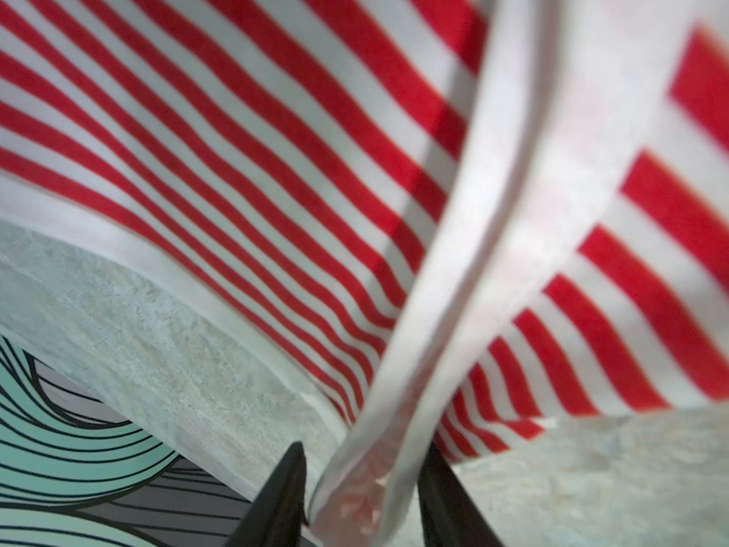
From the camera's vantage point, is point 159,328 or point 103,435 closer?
point 159,328

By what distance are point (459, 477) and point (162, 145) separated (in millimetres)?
132

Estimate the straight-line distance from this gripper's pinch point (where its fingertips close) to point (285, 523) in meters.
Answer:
0.031

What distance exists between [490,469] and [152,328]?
0.137 m

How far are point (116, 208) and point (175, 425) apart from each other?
154 millimetres

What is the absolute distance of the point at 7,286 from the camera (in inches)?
6.07

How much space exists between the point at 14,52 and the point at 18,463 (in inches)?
11.63

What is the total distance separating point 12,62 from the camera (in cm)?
7.4

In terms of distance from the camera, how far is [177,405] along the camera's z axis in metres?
0.169

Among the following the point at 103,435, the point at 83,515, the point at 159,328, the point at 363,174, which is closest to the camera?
the point at 363,174

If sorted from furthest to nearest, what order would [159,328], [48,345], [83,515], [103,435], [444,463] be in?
[103,435] → [83,515] → [48,345] → [159,328] → [444,463]

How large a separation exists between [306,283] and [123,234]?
0.063m

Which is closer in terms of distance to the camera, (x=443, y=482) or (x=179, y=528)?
(x=443, y=482)

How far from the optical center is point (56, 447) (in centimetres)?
23.8

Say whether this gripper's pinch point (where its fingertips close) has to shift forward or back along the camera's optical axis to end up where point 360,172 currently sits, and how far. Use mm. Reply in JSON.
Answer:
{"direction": "back", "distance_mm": 35}

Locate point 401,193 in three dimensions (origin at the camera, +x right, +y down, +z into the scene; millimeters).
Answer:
(7, -14, 57)

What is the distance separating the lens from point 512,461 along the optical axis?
0.093m

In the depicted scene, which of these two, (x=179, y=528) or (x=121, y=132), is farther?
(x=179, y=528)

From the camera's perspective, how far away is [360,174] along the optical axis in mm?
58

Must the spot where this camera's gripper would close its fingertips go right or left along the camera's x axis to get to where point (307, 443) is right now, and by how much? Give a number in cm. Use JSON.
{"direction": "left", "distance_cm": 2.4}

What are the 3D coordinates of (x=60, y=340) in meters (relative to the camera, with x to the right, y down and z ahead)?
(-0.177, 0.036, 0.175)

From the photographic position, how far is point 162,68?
0.063 metres

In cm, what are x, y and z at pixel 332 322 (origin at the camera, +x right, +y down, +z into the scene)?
(-0.9, 1.3, 8.3)

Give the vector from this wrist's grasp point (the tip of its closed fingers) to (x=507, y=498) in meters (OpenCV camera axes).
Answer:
(0.052, 0.021, 0.013)

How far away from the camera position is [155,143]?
7.5 cm

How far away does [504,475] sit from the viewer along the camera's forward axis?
99mm
